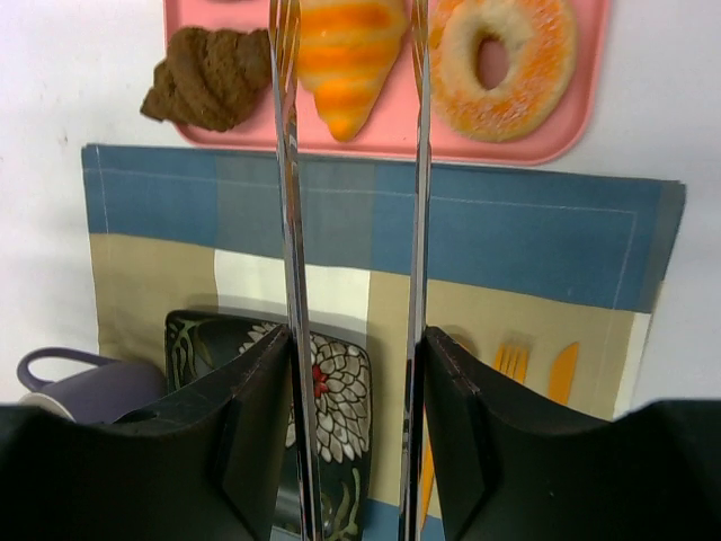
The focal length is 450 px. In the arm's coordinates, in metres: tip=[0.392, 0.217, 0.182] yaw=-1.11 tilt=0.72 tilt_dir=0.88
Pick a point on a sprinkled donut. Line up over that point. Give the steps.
Sprinkled donut: pixel (534, 28)
Where the gripper would land: (444, 248)
Gap right in the image ≈ 0.049 m
Gap up in the image ≈ 0.126 m
Image right, in the arm's axes = (cos(yaw), sin(yaw)) = (cos(-1.11), sin(-1.11)) = (0.445, -0.896)
Image up, in the arm's axes = (-sin(yaw), cos(yaw)) = (0.896, 0.445)
Move = gap right × image right + gap up × image up = 0.049 × (0.445, -0.896) + 0.126 × (0.896, 0.445) = (0.135, 0.012) m
New position = tip + move = (0.392, 0.217) + (0.135, 0.012) = (0.527, 0.229) m
Distance to move = √(0.135² + 0.012²) = 0.136 m
Lined up to begin with (within 0.02 m)? 0.136 ≥ 0.02, so no
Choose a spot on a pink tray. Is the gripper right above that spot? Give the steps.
Pink tray: pixel (386, 135)
Where the gripper would land: (444, 248)
Gap right in the image ≈ -0.042 m
Gap up in the image ≈ 0.077 m
Image right, in the arm's axes = (cos(yaw), sin(yaw)) = (cos(-1.11), sin(-1.11)) = (0.445, -0.896)
Image up, in the arm's axes = (-sin(yaw), cos(yaw)) = (0.896, 0.445)
Move = gap right × image right + gap up × image up = -0.042 × (0.445, -0.896) + 0.077 × (0.896, 0.445) = (0.050, 0.072) m
New position = tip + move = (0.392, 0.217) + (0.050, 0.072) = (0.442, 0.289) m
Distance to move = √(0.050² + 0.072²) = 0.088 m
Lined up (within 0.02 m)? 0.088 ≥ 0.02, so no
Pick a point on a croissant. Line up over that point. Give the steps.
Croissant: pixel (349, 50)
Where the gripper would land: (444, 248)
Gap right in the image ≈ -0.054 m
Gap up in the image ≈ 0.124 m
Image right, in the arm's axes = (cos(yaw), sin(yaw)) = (cos(-1.11), sin(-1.11)) = (0.445, -0.896)
Image up, in the arm's axes = (-sin(yaw), cos(yaw)) = (0.896, 0.445)
Move = gap right × image right + gap up × image up = -0.054 × (0.445, -0.896) + 0.124 × (0.896, 0.445) = (0.087, 0.104) m
New position = tip + move = (0.392, 0.217) + (0.087, 0.104) = (0.479, 0.321) m
Distance to move = √(0.087² + 0.104²) = 0.136 m
Lined up to begin with (within 0.02 m)? 0.136 ≥ 0.02, so no
